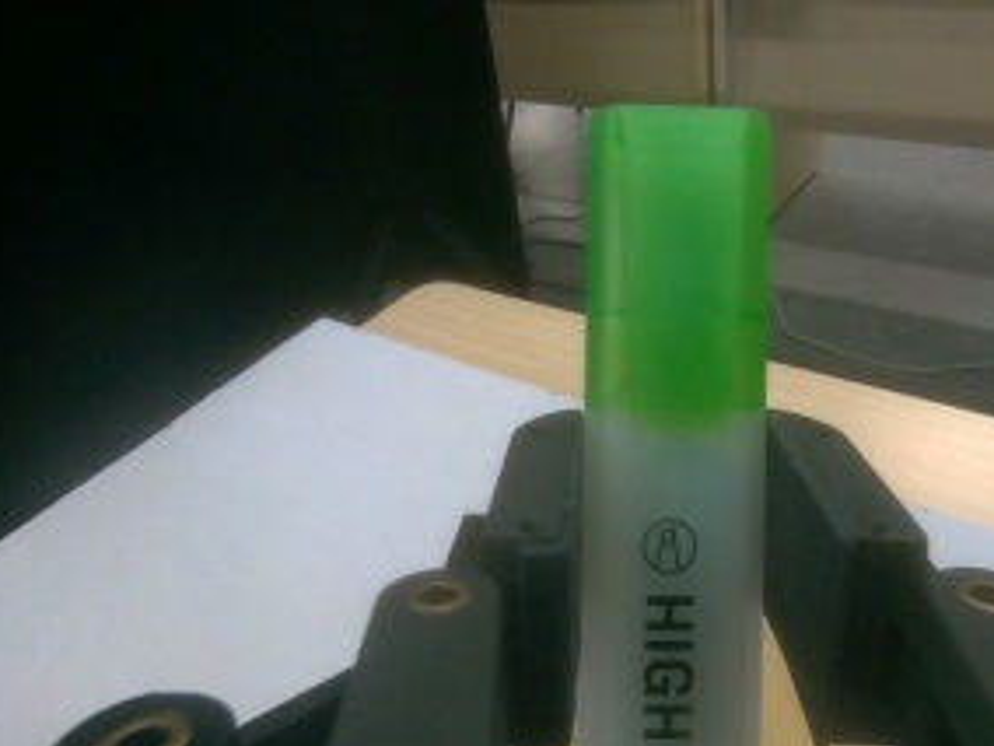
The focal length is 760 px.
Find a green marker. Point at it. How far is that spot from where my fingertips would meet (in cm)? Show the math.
Where the fingertips would meet: pixel (664, 464), depth ~ 11.2 cm
Green marker: pixel (680, 176), depth ~ 8.2 cm
Forward = object depth - fingertip depth = 8.2 - 11.2 = -3.0 cm
Right of the fingertips ~ -0.1 cm
Down from the fingertips ~ -3.3 cm
Straight-line distance = sqrt(forward**2 + right**2 + down**2) = sqrt((-3.0)**2 + (-0.1)**2 + (-3.3)**2) = 4.5 cm
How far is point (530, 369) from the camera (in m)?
0.48
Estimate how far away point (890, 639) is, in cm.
7.0
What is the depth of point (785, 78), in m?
1.50
